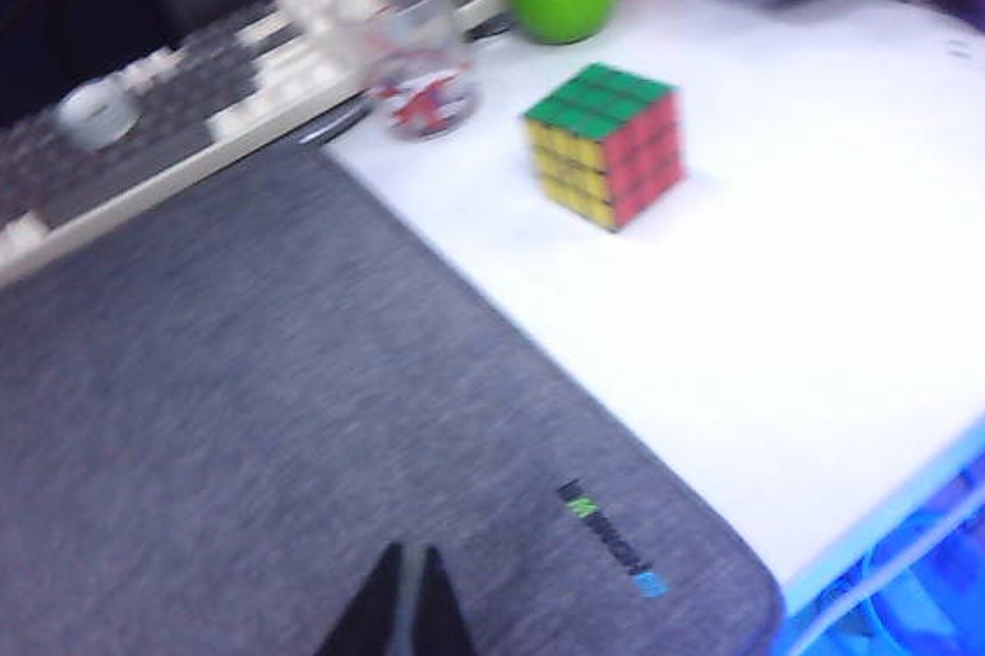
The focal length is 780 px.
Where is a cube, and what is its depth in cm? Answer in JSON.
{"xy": [603, 132], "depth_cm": 37.4}
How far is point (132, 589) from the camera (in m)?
0.292
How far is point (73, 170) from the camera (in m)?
0.517
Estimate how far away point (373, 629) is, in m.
0.080
